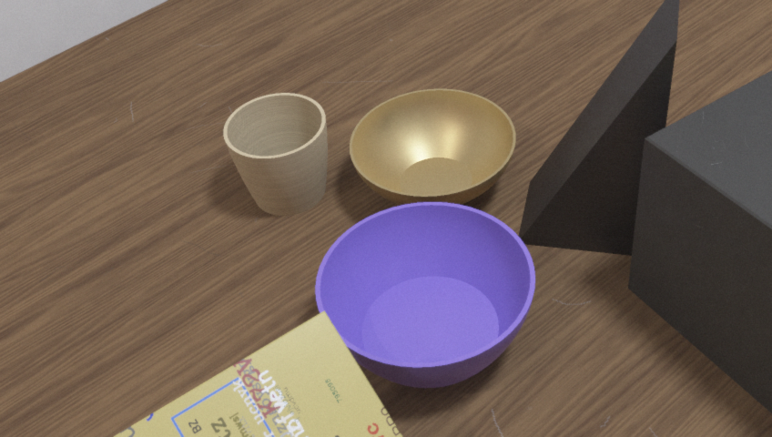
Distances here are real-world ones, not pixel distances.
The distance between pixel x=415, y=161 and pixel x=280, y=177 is 7.9 cm.
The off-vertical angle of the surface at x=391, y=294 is 89 degrees.
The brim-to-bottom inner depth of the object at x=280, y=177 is 4.3 cm.
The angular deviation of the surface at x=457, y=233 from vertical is 21 degrees.
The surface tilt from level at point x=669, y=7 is 63 degrees.
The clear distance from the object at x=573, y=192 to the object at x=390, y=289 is 3.1 cm.
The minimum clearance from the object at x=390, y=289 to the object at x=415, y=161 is 1.2 cm.
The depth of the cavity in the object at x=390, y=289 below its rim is 3.3 cm.
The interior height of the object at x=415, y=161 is 2.8 cm.
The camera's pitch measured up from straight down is 46 degrees.
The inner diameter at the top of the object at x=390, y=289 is 8.8 cm.
